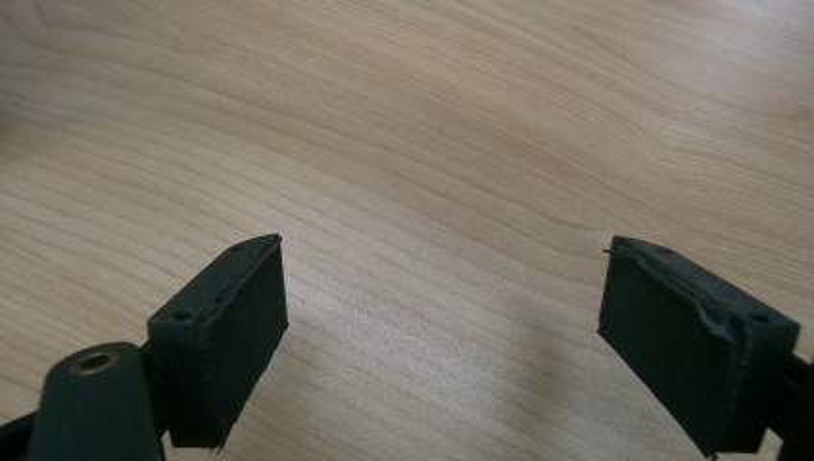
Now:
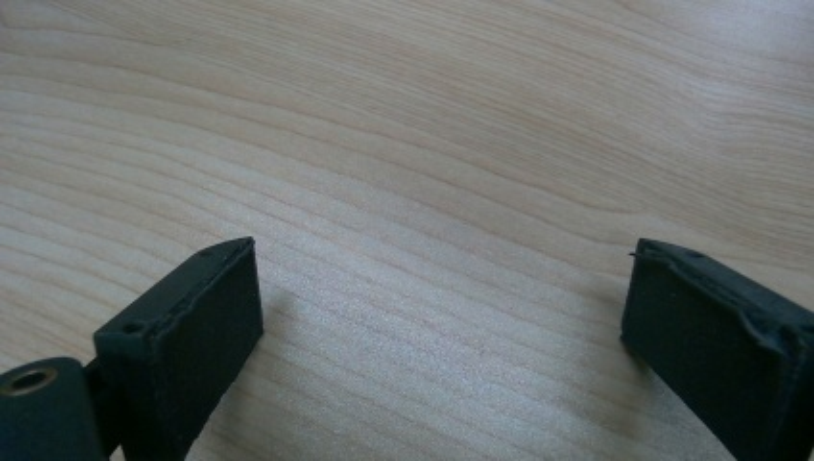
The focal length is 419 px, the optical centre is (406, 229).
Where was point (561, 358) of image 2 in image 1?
[526, 346]
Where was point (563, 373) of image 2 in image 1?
[526, 359]
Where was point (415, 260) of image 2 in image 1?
[410, 259]
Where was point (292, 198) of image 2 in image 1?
[306, 200]
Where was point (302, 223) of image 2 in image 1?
[314, 222]
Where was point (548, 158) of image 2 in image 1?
[527, 178]
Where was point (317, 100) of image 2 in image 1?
[330, 114]
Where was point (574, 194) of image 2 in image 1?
[547, 211]
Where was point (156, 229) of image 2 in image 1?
[187, 220]
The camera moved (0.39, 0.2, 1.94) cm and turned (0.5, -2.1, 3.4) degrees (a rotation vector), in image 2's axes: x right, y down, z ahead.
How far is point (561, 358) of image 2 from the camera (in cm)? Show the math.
In image 1: (526, 346)
Lens distortion: small
With the camera's turn undone = (526, 346) rotated by (-0.5, 2.1, -3.4) degrees = (550, 343)
Disparity in y = 343 − 358 = -15 px
Pixels from centre = 343 − 229 = 114 px
Depth = (focal length × move down − pixels from centre × move ahead) ÷ disparity = (419 × 0.2 − 114 × 1.94) ÷ (-15) = (83.8 − 221.16) ÷ (-15) = -137.36 ÷ (-15) = 9.2 cm
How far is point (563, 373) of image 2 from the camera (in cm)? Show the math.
In image 1: (526, 359)
Lens distortion: small
With the camera's turn undone = (526, 359) rotated by (-0.5, 2.1, -3.4) degrees = (551, 357)
Disparity in y = 357 − 373 = -16 px
Pixels from centre = 357 − 229 = 128 px
Depth = (focal length × move down − pixels from centre × move ahead) ÷ disparity = (419 × 0.2 − 128 × 1.94) ÷ (-16) = (83.8 − 248.32) ÷ (-16) = -164.52 ÷ (-16) = 10.3 cm
